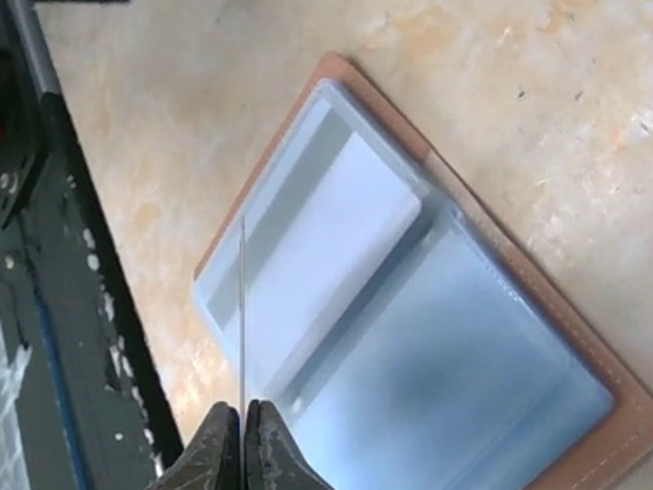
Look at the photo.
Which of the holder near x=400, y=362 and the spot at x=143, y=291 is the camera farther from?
The spot at x=143, y=291, I'd say.

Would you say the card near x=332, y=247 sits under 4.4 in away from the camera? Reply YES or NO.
NO

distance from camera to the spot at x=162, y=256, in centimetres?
It's about 33.2 cm away.

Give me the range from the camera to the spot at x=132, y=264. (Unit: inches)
It's 13.8 in away.

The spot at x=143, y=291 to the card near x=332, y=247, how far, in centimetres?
Approximately 14.3 cm.

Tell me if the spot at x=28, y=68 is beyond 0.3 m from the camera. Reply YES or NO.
YES

